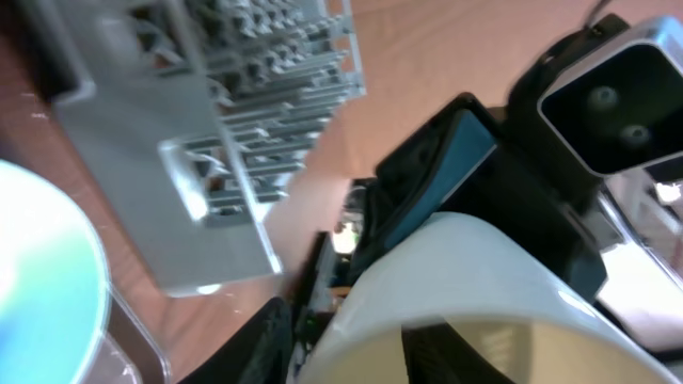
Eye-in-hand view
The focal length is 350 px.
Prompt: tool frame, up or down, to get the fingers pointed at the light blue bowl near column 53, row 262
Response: down

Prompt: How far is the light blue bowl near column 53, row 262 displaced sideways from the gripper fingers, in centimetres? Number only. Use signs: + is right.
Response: -13.7

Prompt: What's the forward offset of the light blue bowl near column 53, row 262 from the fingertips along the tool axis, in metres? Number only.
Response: 0.060

